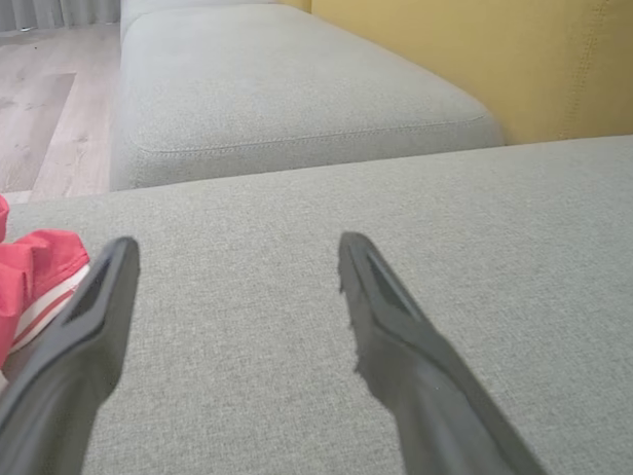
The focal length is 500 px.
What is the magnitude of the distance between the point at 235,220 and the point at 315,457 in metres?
0.204

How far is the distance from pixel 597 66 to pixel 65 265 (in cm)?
69.6

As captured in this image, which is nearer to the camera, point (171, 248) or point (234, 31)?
point (171, 248)

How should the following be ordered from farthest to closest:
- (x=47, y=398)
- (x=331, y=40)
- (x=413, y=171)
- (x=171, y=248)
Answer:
1. (x=331, y=40)
2. (x=413, y=171)
3. (x=171, y=248)
4. (x=47, y=398)

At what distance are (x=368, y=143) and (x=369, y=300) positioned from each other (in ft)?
2.022

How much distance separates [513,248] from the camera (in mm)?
362

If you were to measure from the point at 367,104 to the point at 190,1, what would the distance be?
120.6 centimetres

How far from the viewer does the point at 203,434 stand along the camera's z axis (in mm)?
231

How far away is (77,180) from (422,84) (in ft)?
3.007

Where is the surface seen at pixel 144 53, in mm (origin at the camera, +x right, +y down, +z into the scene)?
(-358, -387, 994)

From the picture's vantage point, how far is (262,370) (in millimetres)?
263

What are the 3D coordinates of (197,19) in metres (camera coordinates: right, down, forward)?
(-0.299, -0.559, 1.221)

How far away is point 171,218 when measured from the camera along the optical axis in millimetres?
392

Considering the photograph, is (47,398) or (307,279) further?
(307,279)

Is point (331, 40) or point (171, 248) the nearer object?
point (171, 248)

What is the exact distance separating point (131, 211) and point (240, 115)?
302mm

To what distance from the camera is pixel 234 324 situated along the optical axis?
0.289 metres

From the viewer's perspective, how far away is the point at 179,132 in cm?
63.9

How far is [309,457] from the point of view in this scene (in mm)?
228

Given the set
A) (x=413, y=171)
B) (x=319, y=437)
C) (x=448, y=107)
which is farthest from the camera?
(x=448, y=107)

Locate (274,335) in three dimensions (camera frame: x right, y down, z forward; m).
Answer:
(-0.023, 0.054, 0.282)

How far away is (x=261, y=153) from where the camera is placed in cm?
64.5

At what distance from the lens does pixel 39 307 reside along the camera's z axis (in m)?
0.277
